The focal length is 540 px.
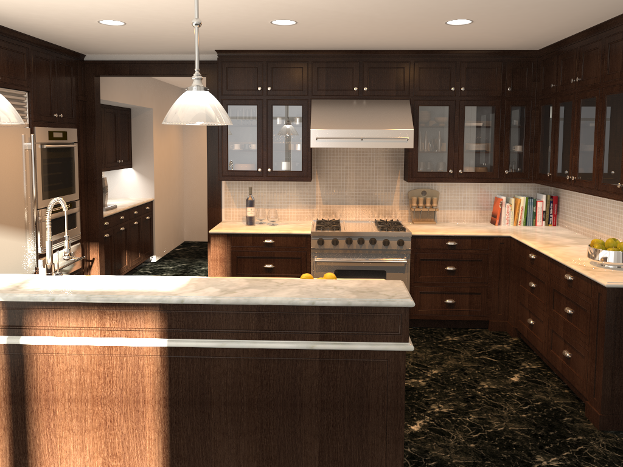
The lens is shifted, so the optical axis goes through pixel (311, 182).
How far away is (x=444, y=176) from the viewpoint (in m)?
5.15

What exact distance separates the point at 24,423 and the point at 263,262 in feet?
9.18

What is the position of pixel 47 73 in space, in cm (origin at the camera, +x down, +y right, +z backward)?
(-97, -235, -477)

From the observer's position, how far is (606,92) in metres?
3.82

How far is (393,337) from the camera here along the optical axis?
2214mm

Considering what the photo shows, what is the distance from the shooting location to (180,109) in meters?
2.33

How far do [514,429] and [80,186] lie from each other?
4.40 metres

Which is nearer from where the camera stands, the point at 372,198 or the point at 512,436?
the point at 512,436

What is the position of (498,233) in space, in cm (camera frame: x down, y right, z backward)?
(46, 169, -486)

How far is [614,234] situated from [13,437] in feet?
13.8

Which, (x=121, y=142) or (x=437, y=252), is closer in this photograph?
(x=437, y=252)

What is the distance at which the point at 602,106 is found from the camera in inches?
152

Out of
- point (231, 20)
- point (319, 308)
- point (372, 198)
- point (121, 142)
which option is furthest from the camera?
point (121, 142)

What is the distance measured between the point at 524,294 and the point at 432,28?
2.33m

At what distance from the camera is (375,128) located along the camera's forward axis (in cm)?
485

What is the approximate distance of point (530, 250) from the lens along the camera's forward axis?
4.40 meters

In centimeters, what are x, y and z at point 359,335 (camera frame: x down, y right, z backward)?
(63, 20, -222)

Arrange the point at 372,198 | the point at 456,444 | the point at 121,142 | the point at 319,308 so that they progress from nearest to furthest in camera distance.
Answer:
the point at 319,308 < the point at 456,444 < the point at 372,198 < the point at 121,142

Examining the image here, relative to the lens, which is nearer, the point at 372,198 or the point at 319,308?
the point at 319,308

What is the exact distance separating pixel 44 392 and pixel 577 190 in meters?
3.87

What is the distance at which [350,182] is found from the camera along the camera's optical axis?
5.48 m

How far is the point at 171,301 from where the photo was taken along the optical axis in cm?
221

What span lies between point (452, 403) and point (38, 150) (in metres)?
3.86
